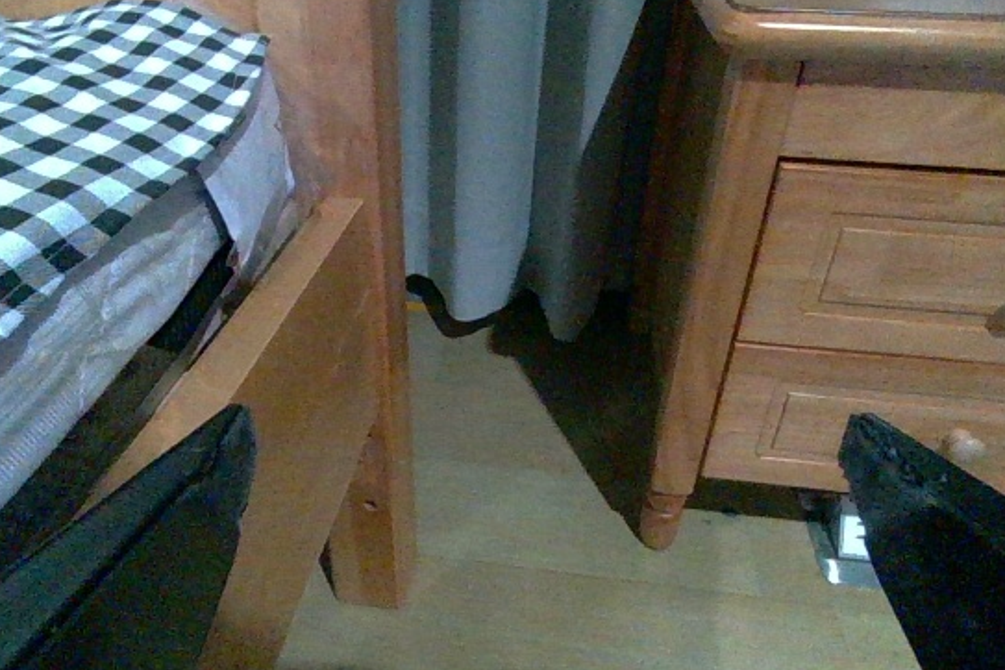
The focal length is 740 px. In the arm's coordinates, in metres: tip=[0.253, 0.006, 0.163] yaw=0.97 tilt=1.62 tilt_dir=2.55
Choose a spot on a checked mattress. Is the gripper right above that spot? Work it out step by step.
Checked mattress: at (36, 143)
Going straight down, the gripper lands: below the picture
Gap right in the picture ≈ -0.159 m
Gap up in the picture ≈ 0.163 m
Picture right, in the arm's axes = (cos(yaw), sin(yaw)) = (cos(0.97), sin(0.97)) = (0.565, 0.825)
Picture up, in the arm's axes = (-sin(yaw), cos(yaw)) = (-0.825, 0.565)
Move = gap right * picture right + gap up * picture up = -0.159 * (0.565, 0.825) + 0.163 * (-0.825, 0.565) = (-0.224, -0.039) m
Goal = tip + move = (0.253, 0.006) + (-0.224, -0.039) = (0.029, -0.033) m
Length of the move = sqrt((-0.224)^2 + (-0.039)^2) = 0.227 m
Lined up (within 0.02 m)? 0.227 >= 0.02, so no
